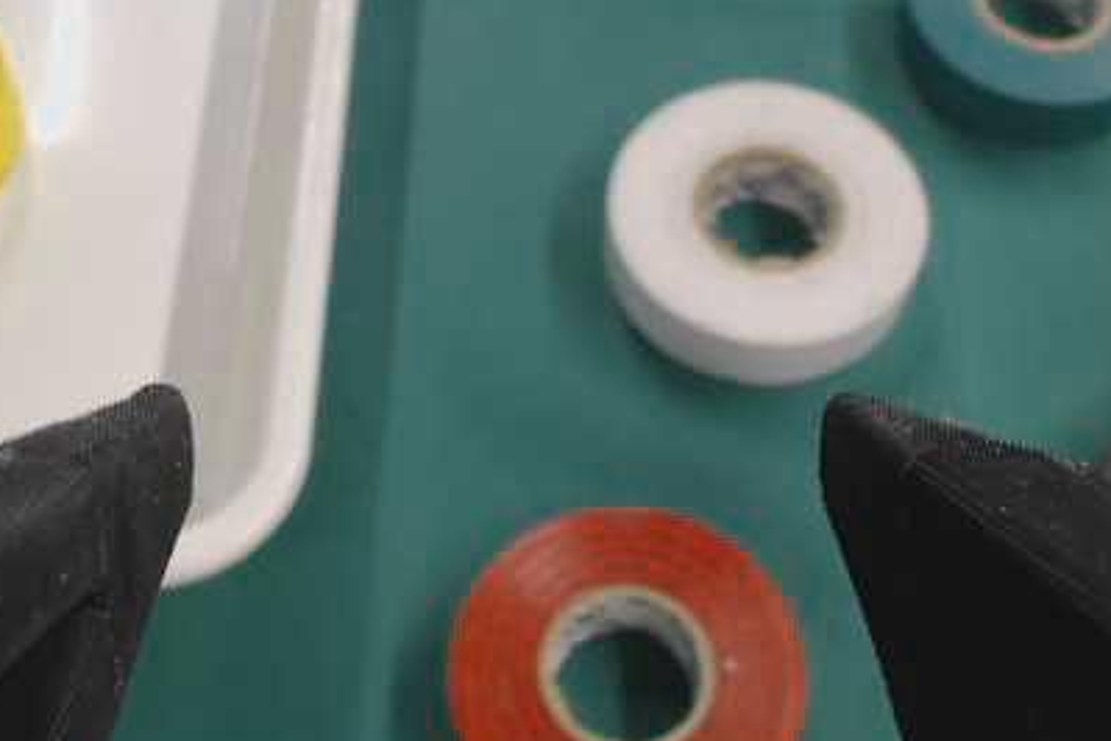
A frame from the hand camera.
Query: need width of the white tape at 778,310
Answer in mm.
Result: 75
